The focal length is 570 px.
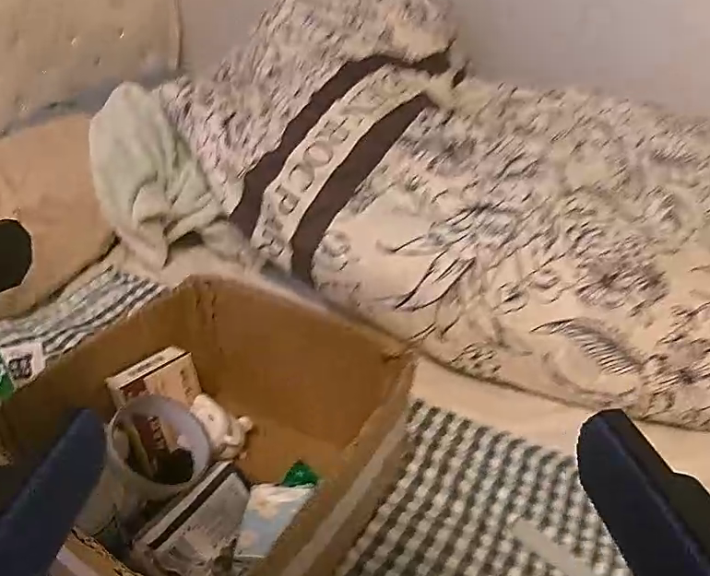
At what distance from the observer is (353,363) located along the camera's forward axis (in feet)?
1.572

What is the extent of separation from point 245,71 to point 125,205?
1.218 ft

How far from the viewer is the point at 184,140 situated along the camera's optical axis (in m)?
0.782

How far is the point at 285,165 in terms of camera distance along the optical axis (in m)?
0.680

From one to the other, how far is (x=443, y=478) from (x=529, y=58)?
102.7 centimetres

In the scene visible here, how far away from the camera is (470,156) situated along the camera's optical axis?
696 mm

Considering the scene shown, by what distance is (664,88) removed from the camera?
41.88 inches

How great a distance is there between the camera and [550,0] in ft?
3.644

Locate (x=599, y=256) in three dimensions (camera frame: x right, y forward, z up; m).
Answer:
(0.278, 0.605, 0.032)

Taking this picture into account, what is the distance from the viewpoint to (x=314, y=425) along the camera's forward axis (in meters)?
0.540

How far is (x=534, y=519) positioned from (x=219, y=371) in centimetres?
34.4

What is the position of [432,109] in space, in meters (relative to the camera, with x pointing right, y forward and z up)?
(0.107, 0.744, 0.242)

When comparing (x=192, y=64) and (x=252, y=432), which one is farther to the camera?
(x=192, y=64)

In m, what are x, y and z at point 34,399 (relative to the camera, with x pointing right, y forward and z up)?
(-0.241, 0.377, -0.088)

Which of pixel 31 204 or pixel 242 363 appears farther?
pixel 31 204

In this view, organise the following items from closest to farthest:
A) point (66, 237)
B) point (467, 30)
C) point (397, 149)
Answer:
point (397, 149), point (66, 237), point (467, 30)

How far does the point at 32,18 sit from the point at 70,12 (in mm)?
131

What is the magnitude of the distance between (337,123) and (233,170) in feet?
0.484

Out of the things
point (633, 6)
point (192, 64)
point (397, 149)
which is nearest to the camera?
point (397, 149)

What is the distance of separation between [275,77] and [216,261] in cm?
31.1

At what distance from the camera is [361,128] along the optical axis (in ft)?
2.223

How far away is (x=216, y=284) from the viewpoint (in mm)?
522

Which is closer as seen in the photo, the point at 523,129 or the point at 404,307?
the point at 404,307
